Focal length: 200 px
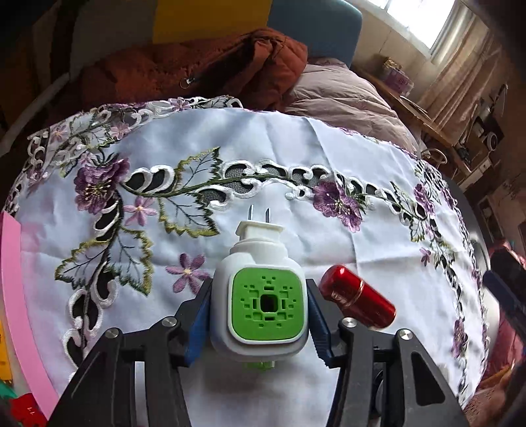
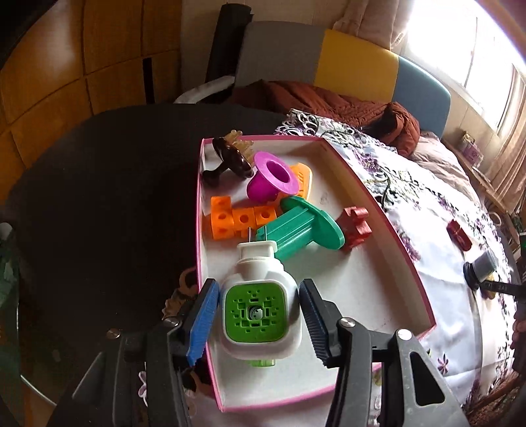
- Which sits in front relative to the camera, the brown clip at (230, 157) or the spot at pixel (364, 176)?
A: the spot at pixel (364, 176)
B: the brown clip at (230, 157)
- B
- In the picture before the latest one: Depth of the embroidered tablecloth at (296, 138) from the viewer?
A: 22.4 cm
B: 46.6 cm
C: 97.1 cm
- A
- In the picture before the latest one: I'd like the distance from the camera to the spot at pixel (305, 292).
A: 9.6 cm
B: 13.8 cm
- A
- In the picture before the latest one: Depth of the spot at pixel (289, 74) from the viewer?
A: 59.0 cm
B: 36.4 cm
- B
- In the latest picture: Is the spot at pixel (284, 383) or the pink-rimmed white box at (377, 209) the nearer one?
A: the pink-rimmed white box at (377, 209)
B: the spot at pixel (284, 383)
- B
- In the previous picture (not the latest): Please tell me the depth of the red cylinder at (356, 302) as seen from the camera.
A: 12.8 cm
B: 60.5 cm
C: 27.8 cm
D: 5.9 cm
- A
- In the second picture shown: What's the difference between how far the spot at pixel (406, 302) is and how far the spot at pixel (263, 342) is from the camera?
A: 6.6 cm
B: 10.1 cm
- A
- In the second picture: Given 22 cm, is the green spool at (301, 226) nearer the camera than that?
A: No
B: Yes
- B
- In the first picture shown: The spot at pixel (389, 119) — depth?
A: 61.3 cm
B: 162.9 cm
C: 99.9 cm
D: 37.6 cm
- D
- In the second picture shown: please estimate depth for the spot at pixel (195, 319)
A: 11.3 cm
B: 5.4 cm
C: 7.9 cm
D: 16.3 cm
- C
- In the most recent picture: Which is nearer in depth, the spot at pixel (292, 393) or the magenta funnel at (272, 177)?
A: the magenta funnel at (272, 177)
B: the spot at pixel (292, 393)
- B
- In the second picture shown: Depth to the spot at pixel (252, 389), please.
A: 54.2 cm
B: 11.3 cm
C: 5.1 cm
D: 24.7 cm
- B
